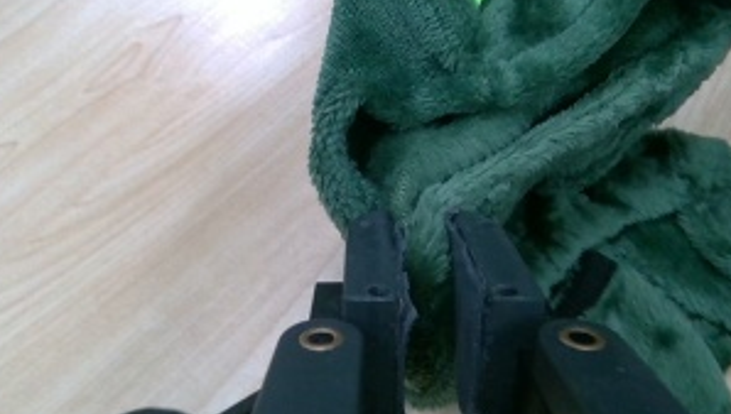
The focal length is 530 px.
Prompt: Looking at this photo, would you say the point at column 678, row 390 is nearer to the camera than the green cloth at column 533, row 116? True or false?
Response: false

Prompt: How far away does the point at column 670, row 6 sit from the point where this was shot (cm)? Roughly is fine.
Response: 14 centimetres

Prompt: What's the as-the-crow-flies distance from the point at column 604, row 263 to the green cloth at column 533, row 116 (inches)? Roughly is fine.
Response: 3 inches

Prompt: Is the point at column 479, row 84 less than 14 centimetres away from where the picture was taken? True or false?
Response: true

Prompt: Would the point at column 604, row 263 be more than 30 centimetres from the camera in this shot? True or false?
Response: false

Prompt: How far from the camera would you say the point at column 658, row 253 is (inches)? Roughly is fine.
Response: 7 inches

